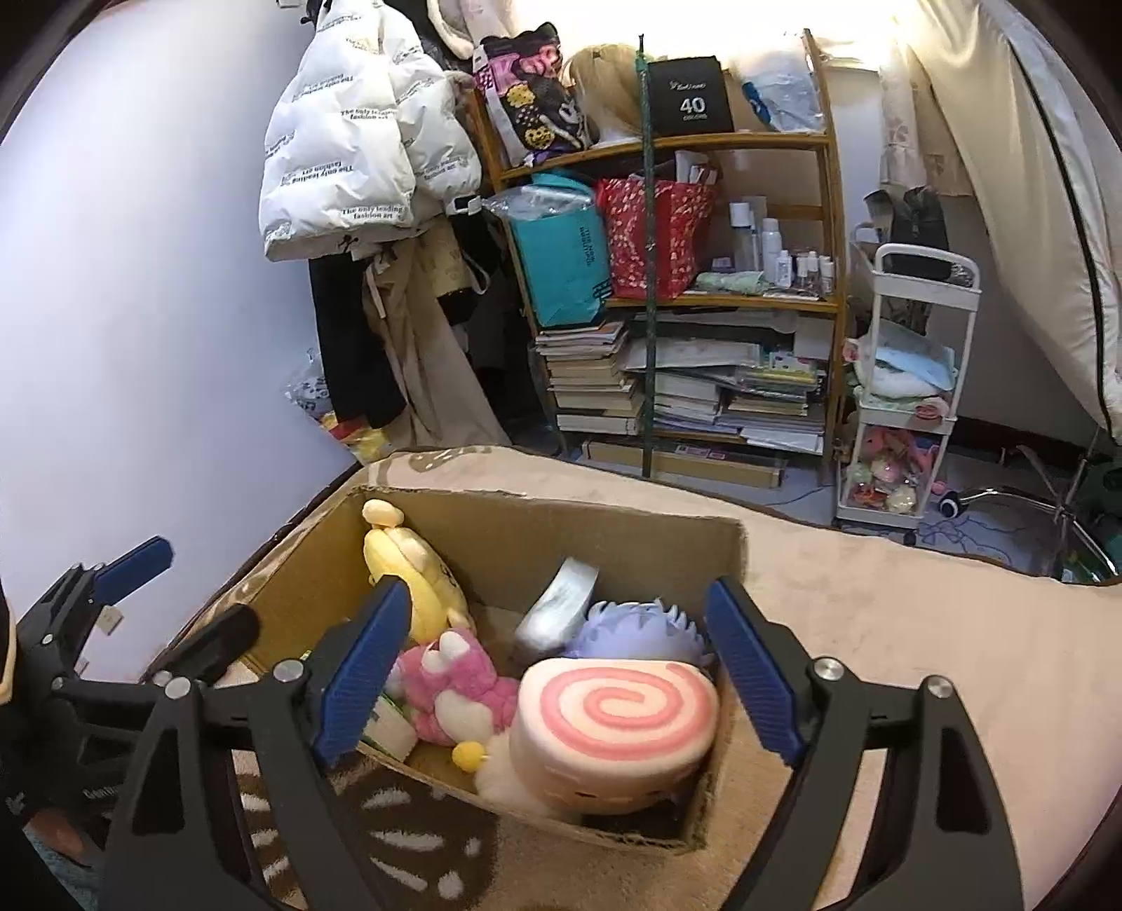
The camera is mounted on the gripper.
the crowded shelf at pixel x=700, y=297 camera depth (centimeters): 76.3
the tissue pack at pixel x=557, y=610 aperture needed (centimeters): 2.6
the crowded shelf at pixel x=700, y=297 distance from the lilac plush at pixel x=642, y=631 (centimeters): 73.2
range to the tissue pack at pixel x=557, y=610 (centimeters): 21.7
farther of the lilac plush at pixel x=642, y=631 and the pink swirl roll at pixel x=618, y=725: lilac plush
